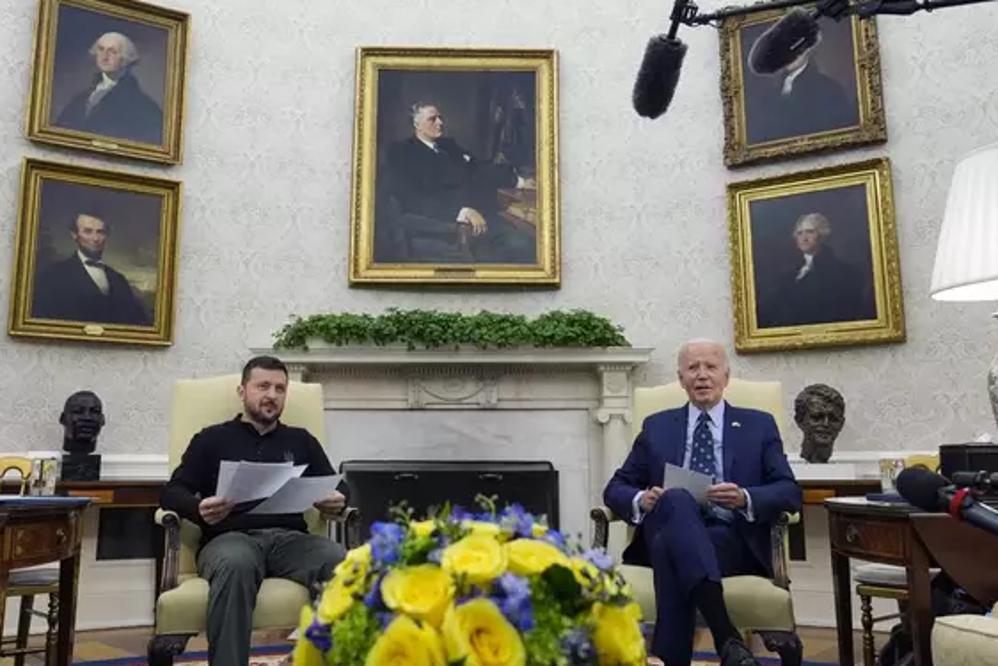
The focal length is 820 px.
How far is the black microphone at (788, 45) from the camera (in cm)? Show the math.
Edge pixels: (751, 71), (815, 17)
Physical span parallel to the image plane: about 33.5 cm
Span in the image = sqrt((815 - 751)^2 + (71 - 17)^2) = 84 px
Depth = focal length * physical span / span in the image = 820 * 33.5 / 84 = 327.0 cm
